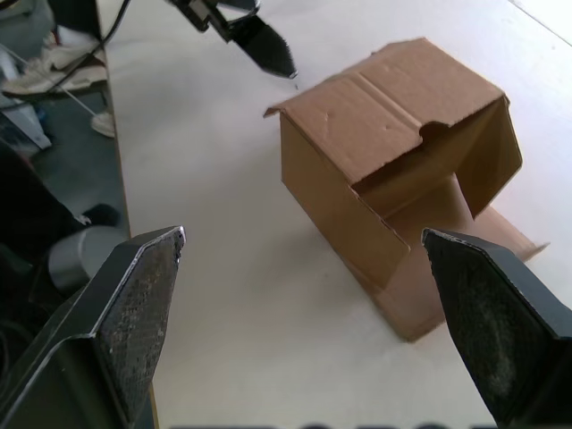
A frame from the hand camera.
Query: depth of the box at (374,152)
[A] 37 centimetres [B] 18 centimetres [C] 9 centimetres
Result: B
Query: At what distance from the camera does pixel (344,356) appear?
[A] 3 centimetres [B] 19 centimetres [C] 6 centimetres [D] 11 centimetres
Result: B
Query: Is the camera more than 20 centimetres away from pixel (183,198)?
[A] No [B] Yes
Result: B
Query: Which one's nearer, pixel (330,395) or pixel (140,119)?
[A] pixel (330,395) [B] pixel (140,119)
Result: A
Query: Pixel (476,197) is how far from the camera?
[A] 66 centimetres [B] 38 centimetres [C] 22 centimetres [D] 115 centimetres
Result: C
Query: Can you tell how far pixel (410,113) is from the camera?
[A] 34 centimetres [B] 19 centimetres [C] 60 centimetres
Result: B
Query: please estimate depth for pixel (307,289)
[A] 21 centimetres [B] 10 centimetres [C] 5 centimetres
Result: A
